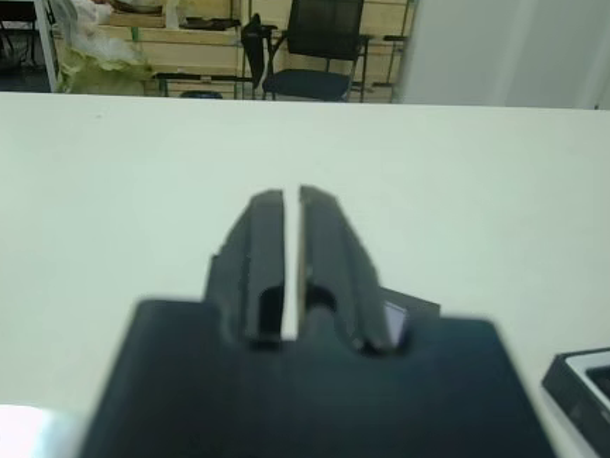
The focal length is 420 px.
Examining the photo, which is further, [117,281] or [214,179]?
[214,179]

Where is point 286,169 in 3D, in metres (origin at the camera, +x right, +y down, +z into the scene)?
(-0.019, -0.060, 0.422)

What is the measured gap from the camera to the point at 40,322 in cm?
22.1

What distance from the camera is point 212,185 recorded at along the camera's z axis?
1.243 ft

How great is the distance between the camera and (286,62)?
8.752ft

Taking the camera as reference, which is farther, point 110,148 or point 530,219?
point 110,148

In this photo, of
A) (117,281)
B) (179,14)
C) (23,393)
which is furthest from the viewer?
(179,14)

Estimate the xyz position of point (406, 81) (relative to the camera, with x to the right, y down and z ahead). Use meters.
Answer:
(0.690, -1.011, 2.874)

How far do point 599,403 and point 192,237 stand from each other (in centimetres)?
25.2

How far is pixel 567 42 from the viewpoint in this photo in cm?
272.5

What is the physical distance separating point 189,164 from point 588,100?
10.861ft

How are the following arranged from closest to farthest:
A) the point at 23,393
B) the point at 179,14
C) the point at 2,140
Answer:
1. the point at 23,393
2. the point at 2,140
3. the point at 179,14

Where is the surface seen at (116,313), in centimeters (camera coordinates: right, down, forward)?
(-10.7, 4.8, 23.2)

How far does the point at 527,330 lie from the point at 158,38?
8.750 ft

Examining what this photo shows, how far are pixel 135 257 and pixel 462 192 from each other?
30.0 centimetres

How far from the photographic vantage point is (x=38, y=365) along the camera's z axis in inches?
7.75

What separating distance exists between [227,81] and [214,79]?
7.9 centimetres

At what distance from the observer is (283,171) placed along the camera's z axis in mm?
418

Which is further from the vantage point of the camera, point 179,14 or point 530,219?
point 179,14

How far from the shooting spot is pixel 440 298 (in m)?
0.268

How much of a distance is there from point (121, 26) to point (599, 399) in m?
2.803

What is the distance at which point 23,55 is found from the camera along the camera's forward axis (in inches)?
121.59

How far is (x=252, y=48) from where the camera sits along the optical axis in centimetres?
238.6
